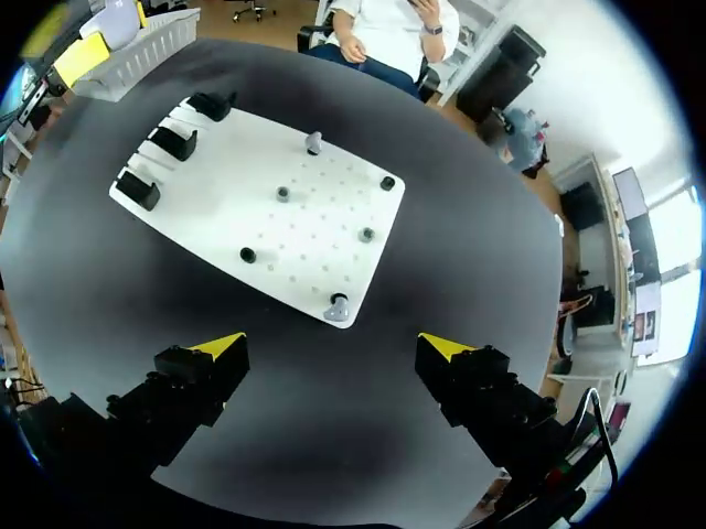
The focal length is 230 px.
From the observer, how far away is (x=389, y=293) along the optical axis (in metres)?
0.206

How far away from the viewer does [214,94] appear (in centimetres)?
21.7

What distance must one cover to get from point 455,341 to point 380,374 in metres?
0.089

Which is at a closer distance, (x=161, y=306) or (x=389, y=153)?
(x=161, y=306)

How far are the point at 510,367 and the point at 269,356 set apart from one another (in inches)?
11.56

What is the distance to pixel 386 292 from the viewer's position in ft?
0.672

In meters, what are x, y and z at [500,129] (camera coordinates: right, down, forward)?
(1.235, -0.985, 1.286)

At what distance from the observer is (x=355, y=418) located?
0.568 feet

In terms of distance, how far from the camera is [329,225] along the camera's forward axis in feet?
0.661

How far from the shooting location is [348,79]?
0.881 feet

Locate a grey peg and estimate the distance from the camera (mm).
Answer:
(335, 310), 155 mm

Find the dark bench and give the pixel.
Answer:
(331, 441)

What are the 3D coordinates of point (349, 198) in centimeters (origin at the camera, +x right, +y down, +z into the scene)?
(0.8, -5.4, 21.2)

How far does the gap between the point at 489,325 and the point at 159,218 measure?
366 mm

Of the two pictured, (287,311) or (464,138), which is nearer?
(287,311)

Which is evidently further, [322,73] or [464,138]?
[464,138]

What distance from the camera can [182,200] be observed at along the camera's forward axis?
0.579ft

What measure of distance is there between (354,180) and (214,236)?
13.9 centimetres

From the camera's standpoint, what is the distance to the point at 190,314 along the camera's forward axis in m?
0.162
